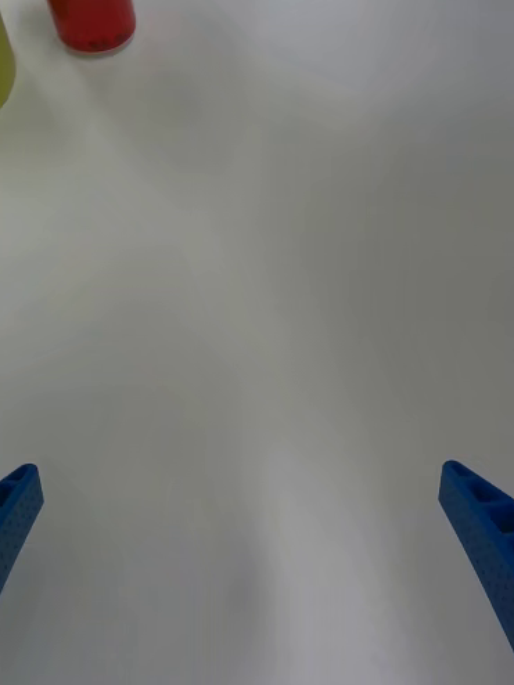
Q1. What distance separates pixel column 486, row 292 from the camera? Answer in cm.
A1. 34.3 cm

Q2. In this picture, how far from the camera is pixel column 184, row 112? Answer in cm.
A2. 40.2 cm

Q3. How far is pixel column 184, row 112 away from pixel column 486, row 292? Answer in cm.
A3. 25.1 cm

Q4. Find the distance between pixel column 475, row 346 and the camera. Answer in cm.
A4. 32.9 cm

Q5. camera to pixel column 164, row 295 distance pls
Answer in cm.
A5. 34.3 cm

Q6. What's the distance between pixel column 475, row 346 and pixel column 288, row 651? Answer in cm.
A6. 19.7 cm

Q7. What distance separates pixel column 164, row 295 from pixel column 122, row 158? Answer in cm.
A7. 11.9 cm

Q8. Pixel column 258, row 313 or pixel column 288, row 651: which one is farther away from the camera?
A8. pixel column 258, row 313

